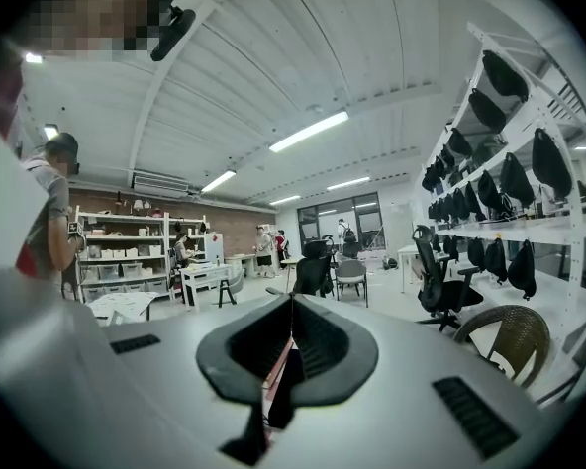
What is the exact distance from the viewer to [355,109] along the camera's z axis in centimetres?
153.0

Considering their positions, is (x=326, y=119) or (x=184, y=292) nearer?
(x=326, y=119)

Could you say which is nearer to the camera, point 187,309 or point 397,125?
point 397,125

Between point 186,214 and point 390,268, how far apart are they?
19.819ft

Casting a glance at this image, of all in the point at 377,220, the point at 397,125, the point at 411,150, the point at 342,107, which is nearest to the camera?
the point at 342,107

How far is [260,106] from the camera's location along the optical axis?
5.018 ft

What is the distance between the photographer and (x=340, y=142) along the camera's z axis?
8.234 feet

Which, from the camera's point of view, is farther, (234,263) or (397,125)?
(234,263)

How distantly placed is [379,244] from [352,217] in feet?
4.159

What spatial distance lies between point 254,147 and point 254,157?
7.47 inches

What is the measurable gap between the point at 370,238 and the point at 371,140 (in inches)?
121.50

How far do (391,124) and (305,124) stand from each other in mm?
1525

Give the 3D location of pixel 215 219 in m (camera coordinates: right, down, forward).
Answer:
(-2.494, -0.467, 4.441)

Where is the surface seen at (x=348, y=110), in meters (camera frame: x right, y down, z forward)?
(0.780, -1.701, 1.585)

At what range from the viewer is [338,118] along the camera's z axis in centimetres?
143.8

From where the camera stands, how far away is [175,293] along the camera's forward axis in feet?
9.863

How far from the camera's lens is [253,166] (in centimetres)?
312.5

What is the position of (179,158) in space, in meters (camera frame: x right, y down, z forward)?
(-2.245, -1.453, 2.291)

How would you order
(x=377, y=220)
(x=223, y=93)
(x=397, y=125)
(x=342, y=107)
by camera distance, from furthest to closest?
(x=377, y=220)
(x=397, y=125)
(x=342, y=107)
(x=223, y=93)

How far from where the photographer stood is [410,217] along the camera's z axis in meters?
3.922

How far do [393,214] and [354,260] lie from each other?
131.53 inches

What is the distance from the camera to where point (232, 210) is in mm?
4961

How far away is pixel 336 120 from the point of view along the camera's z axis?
1.472 m
